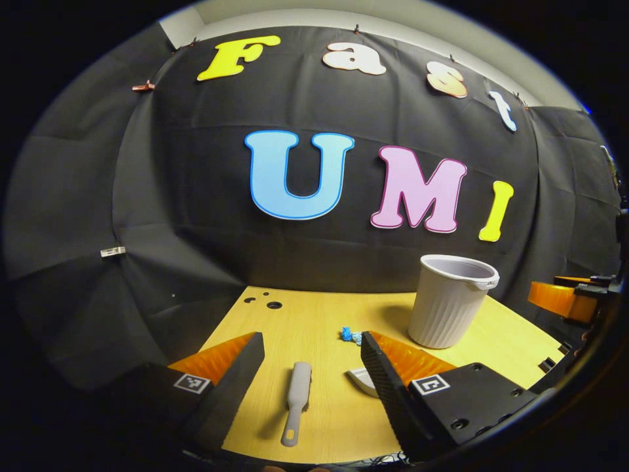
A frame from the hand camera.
Q1. Compute the depth of the light wooden desktop at (321, 314) in camera coordinates.
A1. 65.3 centimeters from the camera.

Q2. Let me know the depth of the surface at (483, 319).
A2. Somewhere near 51.0 centimeters.

Q3. The surface at (483, 319) is how far from the little crumpled blue scrap at (349, 335)?
A3. About 51.0 centimeters, straight-line.

Q4. Depth-wise, which is further back, the surface at (264, 253) or the little crumpled blue scrap at (349, 335)?
A4. I'd go with the surface at (264, 253).

Q5. What's the distance to the surface at (322, 121) from the camera position?
A5. Roughly 52.0 centimeters from the viewpoint.

Q6. Please compare the surface at (227, 366) and the surface at (190, 177) and say which is nearer to the camera.
A6. The surface at (227, 366) is closer.

